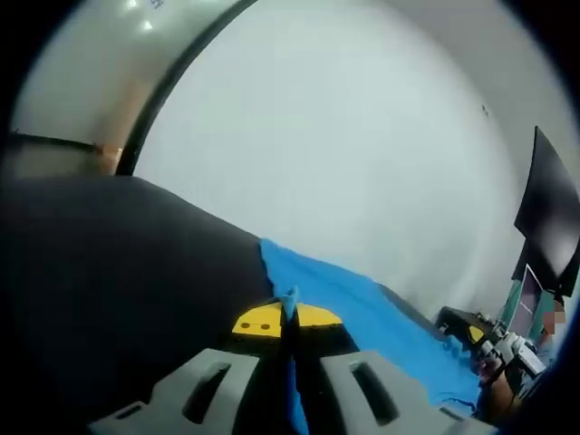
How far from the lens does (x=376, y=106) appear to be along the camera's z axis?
0.65 m

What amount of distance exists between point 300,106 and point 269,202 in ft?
1.21

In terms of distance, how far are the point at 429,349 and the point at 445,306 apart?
110.1 cm

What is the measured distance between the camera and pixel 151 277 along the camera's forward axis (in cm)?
18.5

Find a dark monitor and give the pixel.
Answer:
(545, 217)

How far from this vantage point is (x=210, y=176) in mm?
612

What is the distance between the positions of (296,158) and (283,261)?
0.35m

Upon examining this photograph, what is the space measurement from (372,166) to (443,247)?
2.213ft

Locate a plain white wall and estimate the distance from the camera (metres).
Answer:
(345, 154), 0.667 metres

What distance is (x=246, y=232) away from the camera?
2.090 feet

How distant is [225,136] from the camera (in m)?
0.59

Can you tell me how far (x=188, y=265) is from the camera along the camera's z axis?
0.878ft

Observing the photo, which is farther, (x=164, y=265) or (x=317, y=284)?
(x=317, y=284)

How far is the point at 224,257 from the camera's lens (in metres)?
0.36

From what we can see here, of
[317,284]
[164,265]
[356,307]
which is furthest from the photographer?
[317,284]

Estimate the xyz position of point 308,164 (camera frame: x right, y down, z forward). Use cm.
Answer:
(5.1, -18.9, 65.6)

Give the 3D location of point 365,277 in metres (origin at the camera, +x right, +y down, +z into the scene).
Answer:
(0.276, 0.229, 0.679)

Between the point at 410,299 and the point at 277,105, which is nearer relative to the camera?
the point at 277,105

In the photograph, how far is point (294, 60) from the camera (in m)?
0.57

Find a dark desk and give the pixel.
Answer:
[118, 273]
